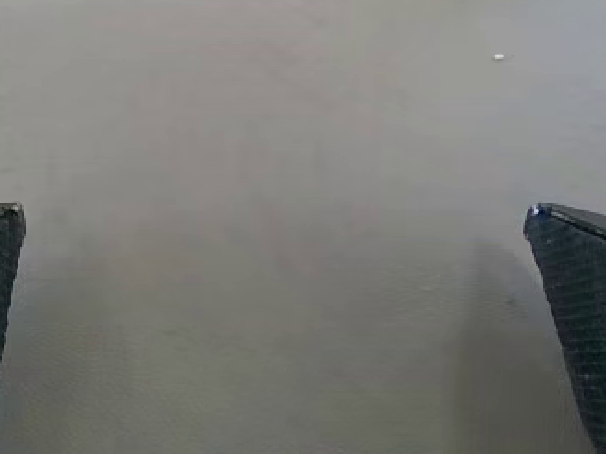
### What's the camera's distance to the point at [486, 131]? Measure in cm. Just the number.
13.8

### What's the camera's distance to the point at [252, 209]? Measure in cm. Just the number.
11.9

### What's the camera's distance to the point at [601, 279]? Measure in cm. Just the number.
9.1

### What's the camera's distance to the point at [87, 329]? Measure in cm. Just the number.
10.2

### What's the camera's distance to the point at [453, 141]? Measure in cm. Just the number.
13.5

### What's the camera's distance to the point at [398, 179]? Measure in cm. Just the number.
12.7

